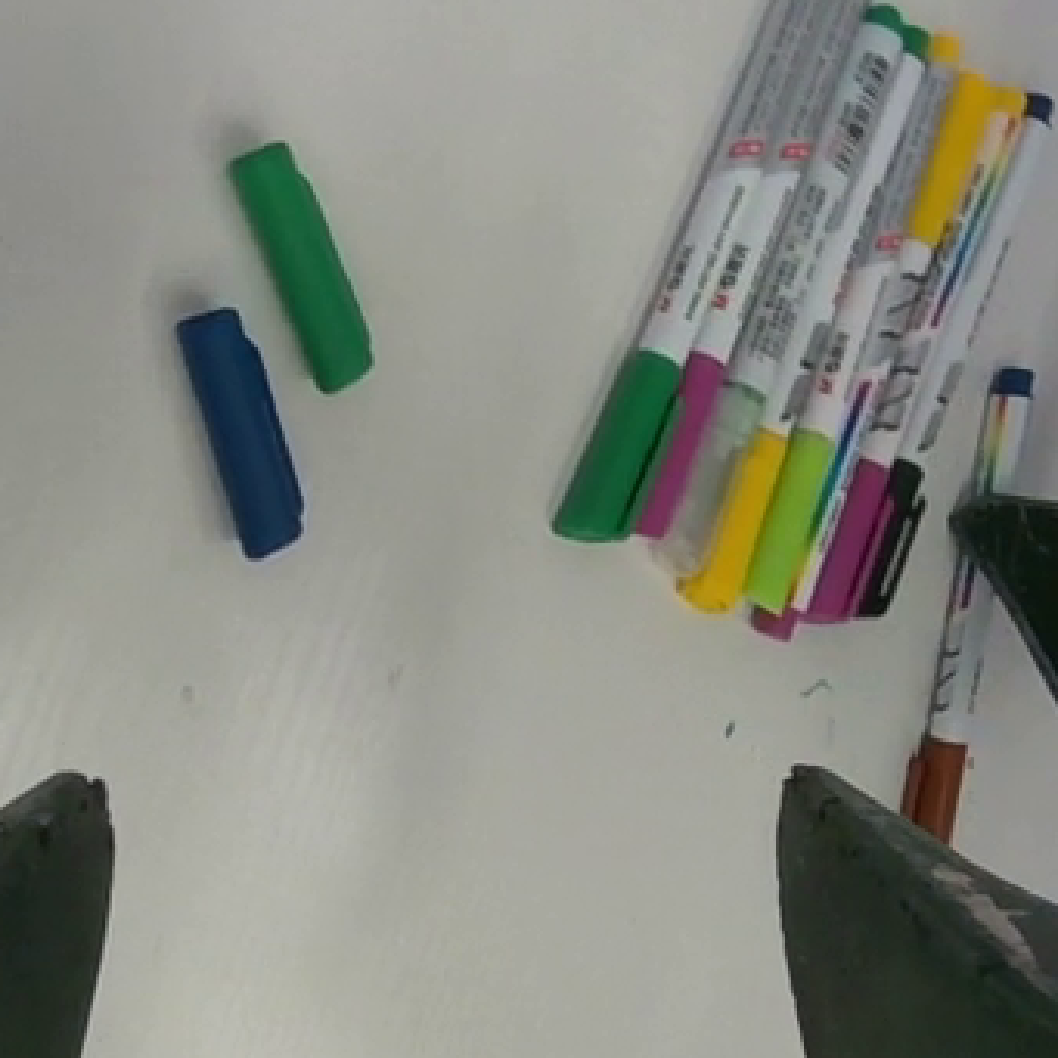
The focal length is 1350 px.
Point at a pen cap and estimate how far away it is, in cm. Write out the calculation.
Location: (277, 200)
Endpoints: (259, 151), (352, 384)
Span in pixels = √((352 - 259)² + (384 - 151)²) = 251 px
Actual span ≈ 4.2 cm
Distance from the camera = focal length · actual span / span in pixels = 1350 · 4.2 / 251 = 22.6 cm
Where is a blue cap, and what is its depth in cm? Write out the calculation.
Location: (221, 358)
Endpoints: (208, 311), (279, 546)
Span in pixels = √((279 - 208)² + (546 - 311)²) = 245 px
Actual span ≈ 4.1 cm
Distance from the camera = focal length · actual span / span in pixels = 1350 · 4.1 / 245 = 22.6 cm
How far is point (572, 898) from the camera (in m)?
0.303
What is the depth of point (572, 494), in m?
0.279
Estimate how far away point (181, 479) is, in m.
0.234
